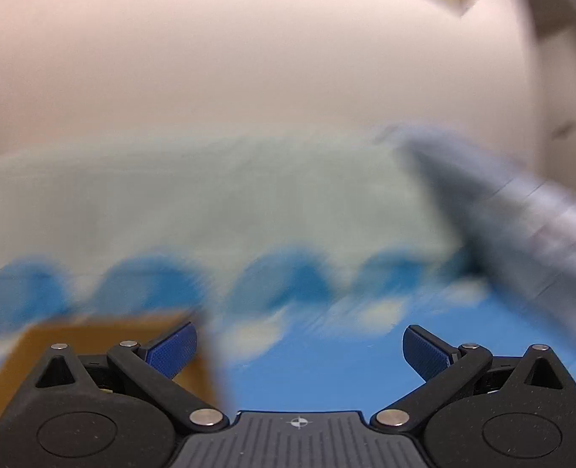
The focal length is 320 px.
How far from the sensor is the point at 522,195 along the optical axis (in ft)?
2.141

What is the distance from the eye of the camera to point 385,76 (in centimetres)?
92.8

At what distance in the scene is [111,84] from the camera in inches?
26.86

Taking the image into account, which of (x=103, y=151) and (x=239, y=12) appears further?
(x=239, y=12)

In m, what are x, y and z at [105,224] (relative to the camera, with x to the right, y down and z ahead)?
(-0.381, -0.025, 0.584)

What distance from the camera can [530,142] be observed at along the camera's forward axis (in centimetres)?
124.8

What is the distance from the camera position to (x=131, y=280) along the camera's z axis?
59.7 centimetres

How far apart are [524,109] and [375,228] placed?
4.122ft

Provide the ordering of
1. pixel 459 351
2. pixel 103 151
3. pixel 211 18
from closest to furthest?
1. pixel 459 351
2. pixel 103 151
3. pixel 211 18

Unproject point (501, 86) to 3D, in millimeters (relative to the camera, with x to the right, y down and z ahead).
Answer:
(995, -719, 1129)

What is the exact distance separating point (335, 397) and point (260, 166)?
1.623 feet

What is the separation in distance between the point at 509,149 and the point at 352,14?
0.940 m

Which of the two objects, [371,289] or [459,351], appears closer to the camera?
[459,351]

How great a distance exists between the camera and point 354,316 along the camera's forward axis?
72.6 cm

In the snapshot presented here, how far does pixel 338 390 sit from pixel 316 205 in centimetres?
41.5

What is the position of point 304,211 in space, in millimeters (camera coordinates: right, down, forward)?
(37, -51, 722)

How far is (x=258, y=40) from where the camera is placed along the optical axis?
31.11 inches

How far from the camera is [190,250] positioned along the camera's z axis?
643 millimetres

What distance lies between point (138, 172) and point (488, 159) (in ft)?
3.261

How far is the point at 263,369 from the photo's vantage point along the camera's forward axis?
52.7 centimetres

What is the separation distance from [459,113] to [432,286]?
71.2cm

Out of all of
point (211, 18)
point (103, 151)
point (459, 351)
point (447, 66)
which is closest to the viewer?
point (459, 351)

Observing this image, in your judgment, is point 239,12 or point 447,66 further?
point 447,66
